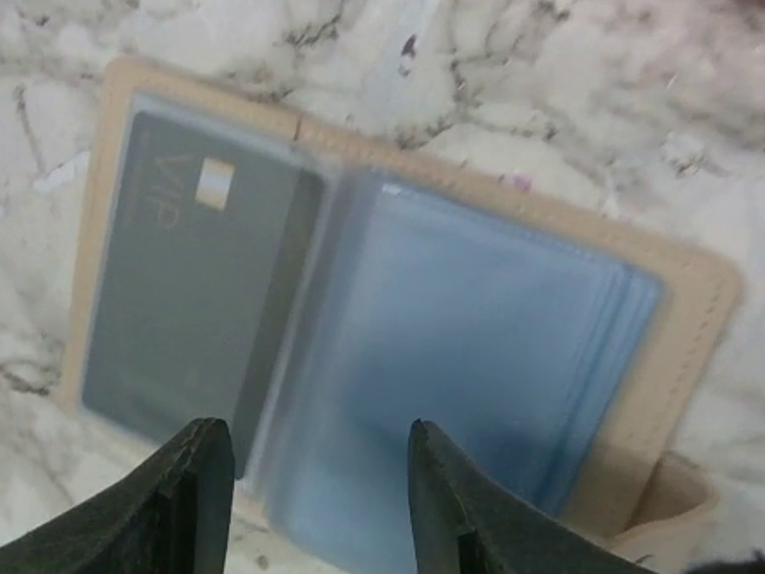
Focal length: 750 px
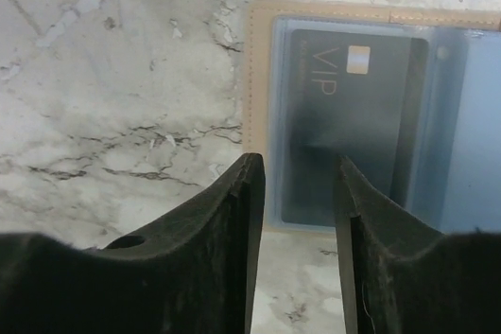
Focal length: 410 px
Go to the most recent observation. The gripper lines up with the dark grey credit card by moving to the right.
